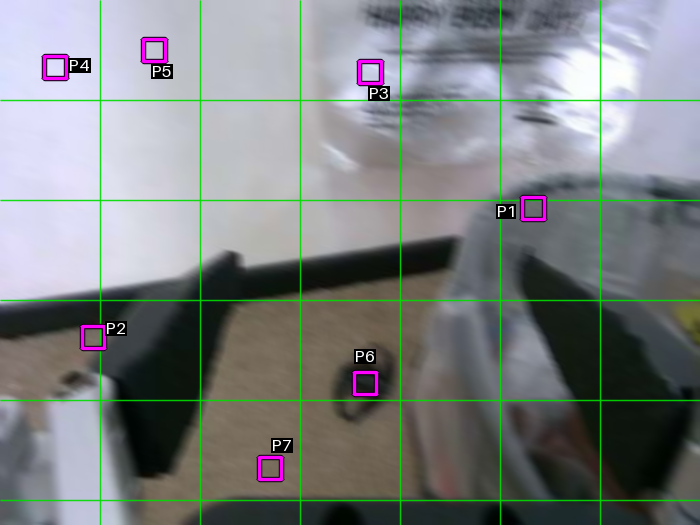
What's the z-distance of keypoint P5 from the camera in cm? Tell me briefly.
The depth is 36.4 cm.
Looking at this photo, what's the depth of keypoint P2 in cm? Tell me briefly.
Approximately 52.8 cm.
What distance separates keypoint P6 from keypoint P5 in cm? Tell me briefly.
Straight line: 38.7 cm.
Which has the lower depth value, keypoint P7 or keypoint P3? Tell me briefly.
Keypoint P3 is closest.
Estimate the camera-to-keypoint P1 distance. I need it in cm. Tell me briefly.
Roughly 25.2 cm from the viewpoint.
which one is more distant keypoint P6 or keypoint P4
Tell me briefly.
Keypoint P6, it's more distant.
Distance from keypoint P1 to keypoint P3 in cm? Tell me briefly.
It's about 19.4 cm.
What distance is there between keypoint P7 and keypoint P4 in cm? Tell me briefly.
approx 40.0 cm
